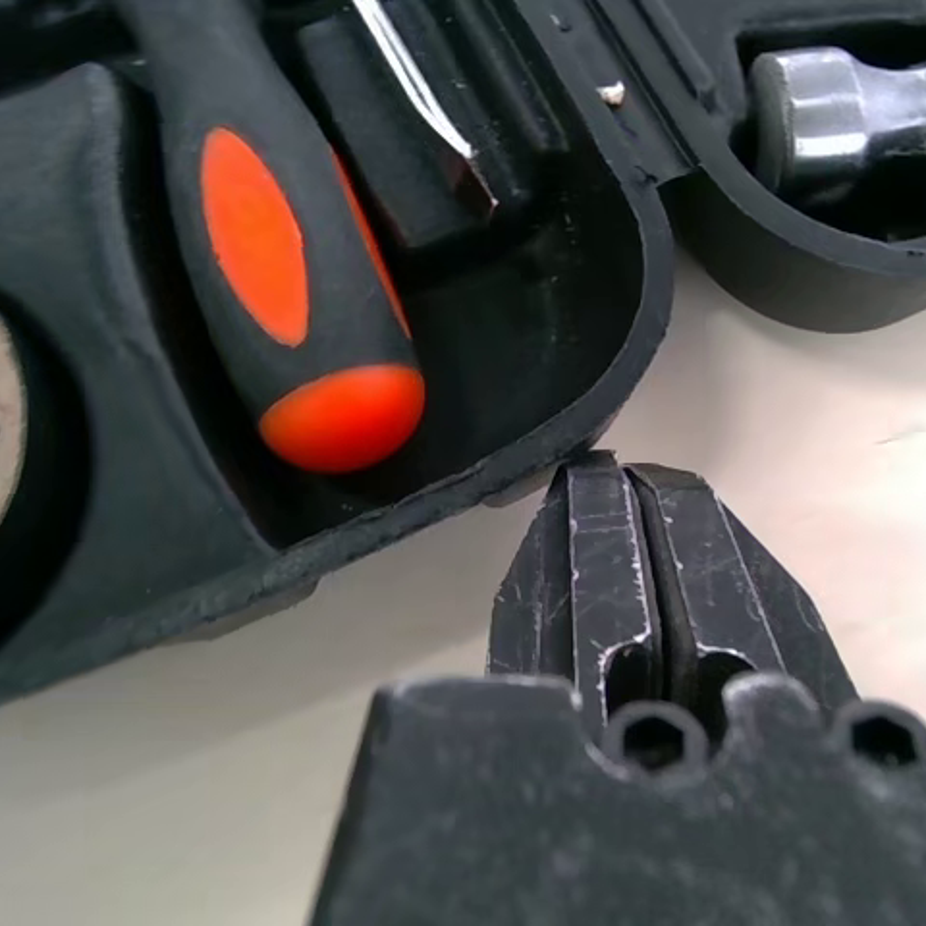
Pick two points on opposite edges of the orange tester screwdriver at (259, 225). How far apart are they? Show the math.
True size ≈ 2.4 cm
Edge pixels: (184, 254), (350, 191)
Apparent size = √((350 - 184)² + (254 - 191)²) = 178 px
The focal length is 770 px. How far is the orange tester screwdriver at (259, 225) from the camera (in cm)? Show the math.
Distance from the camera = focal length × true size / apparent size = 770 × 2.4 / 178 = 10.4 cm
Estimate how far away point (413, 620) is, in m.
0.11
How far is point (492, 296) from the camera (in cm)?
12.8
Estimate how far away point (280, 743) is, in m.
0.11
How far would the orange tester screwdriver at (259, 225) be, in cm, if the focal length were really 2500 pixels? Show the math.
Distance from the camera = focal length × true size / apparent size = 2500 × 2.4 / 178 = 33.7 cm
